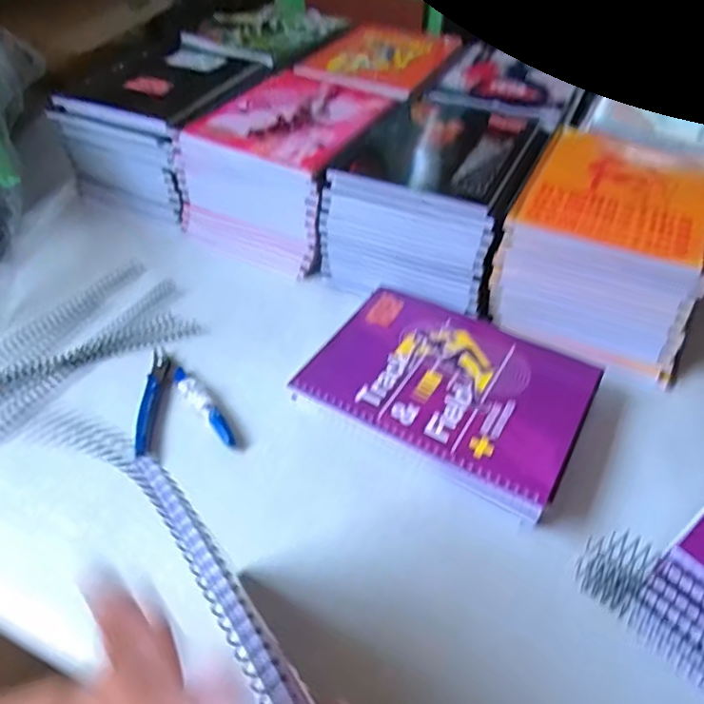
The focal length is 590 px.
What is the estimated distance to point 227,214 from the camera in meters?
0.60

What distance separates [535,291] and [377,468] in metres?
0.21

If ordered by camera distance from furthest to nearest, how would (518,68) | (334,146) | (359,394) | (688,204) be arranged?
1. (518,68)
2. (334,146)
3. (688,204)
4. (359,394)

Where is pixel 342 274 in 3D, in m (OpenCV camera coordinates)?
(-0.010, -0.075, 0.574)

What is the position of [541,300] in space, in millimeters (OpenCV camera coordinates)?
(161, -44, 501)

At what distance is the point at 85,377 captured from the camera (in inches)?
19.54

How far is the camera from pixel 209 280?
0.60 meters

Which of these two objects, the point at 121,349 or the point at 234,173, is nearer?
the point at 121,349

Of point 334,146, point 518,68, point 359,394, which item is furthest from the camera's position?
point 518,68

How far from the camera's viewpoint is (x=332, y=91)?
25.55 inches

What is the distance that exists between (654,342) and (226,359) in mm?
358

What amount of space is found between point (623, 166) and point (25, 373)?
22.13 inches

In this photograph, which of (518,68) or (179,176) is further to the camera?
(518,68)

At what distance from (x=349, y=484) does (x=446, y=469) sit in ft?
0.23

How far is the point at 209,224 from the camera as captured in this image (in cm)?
62.4

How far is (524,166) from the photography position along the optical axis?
541 millimetres

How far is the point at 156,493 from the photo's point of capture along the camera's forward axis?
24.9cm

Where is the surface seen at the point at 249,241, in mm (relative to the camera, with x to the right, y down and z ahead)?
(-106, -115, 610)

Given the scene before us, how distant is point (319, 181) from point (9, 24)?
1.00m

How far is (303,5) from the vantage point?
891 mm

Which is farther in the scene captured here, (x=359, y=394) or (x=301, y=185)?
(x=301, y=185)

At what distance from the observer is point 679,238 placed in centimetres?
45.8
